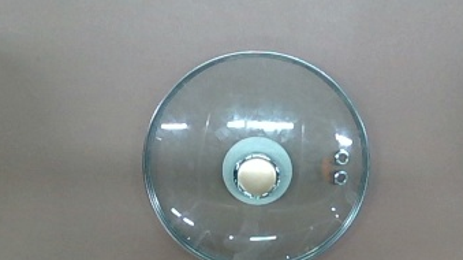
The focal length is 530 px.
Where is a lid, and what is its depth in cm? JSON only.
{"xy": [257, 147], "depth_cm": 53.1}
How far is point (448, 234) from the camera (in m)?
0.582
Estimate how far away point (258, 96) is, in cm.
55.5
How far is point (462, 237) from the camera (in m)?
0.582
